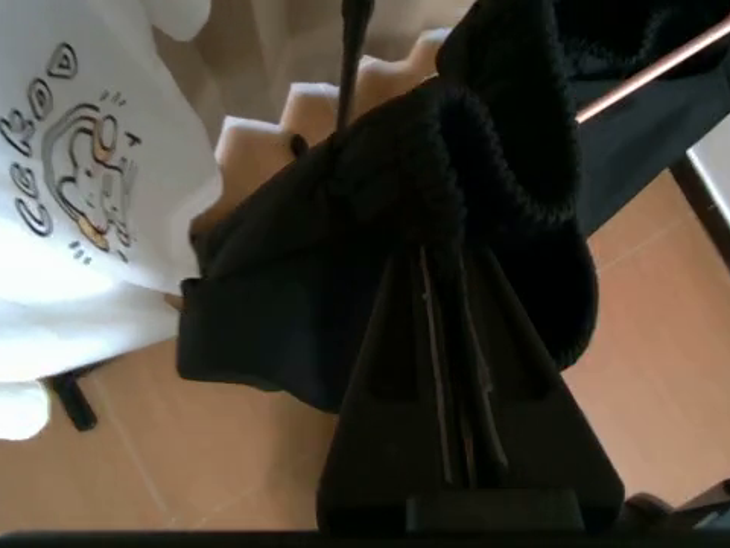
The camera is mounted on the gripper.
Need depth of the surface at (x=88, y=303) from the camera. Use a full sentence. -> Relative to the camera, the surface at (x=88, y=303) sits at a depth of 54.8 cm.
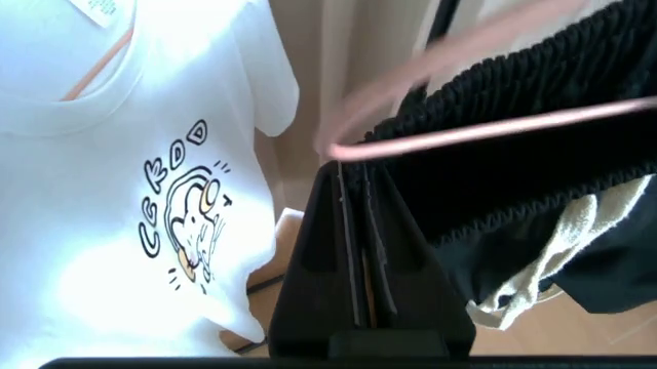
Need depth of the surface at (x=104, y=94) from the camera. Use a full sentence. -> Relative to the camera, the surface at (x=104, y=94) sits at a depth of 27.1 cm.
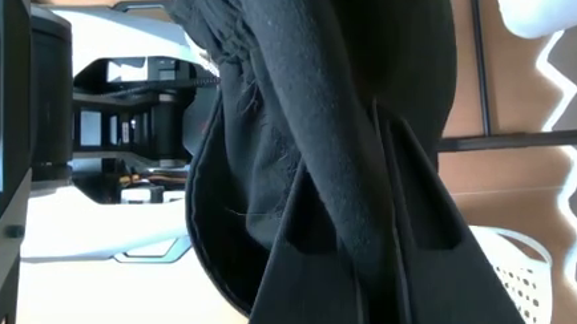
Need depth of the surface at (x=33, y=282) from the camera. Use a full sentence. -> Relative to the camera, the surface at (x=33, y=282) sits at a depth of 122.0 cm.
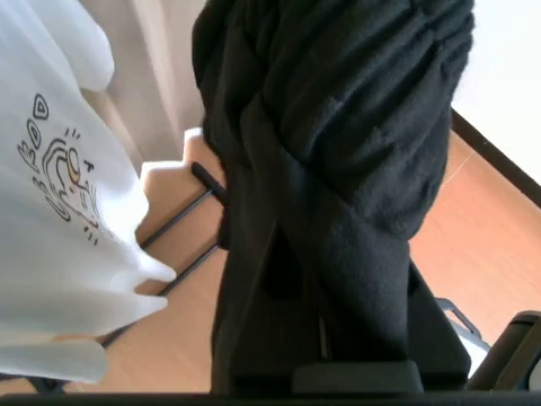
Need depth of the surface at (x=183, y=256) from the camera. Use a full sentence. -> Relative to the camera, the surface at (x=183, y=256) sits at a depth of 122.7 cm.
